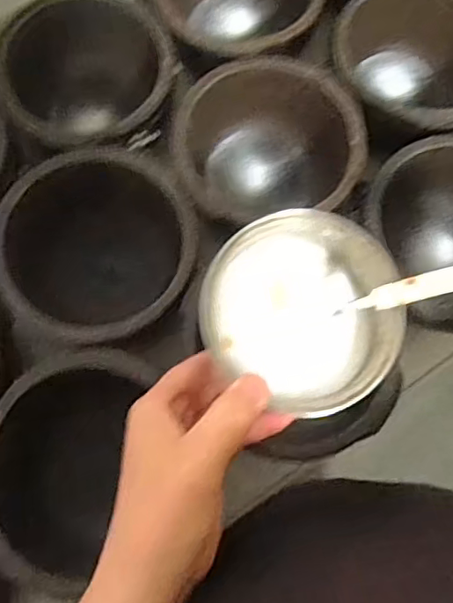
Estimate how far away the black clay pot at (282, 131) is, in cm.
46.9
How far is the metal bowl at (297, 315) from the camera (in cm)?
31.8
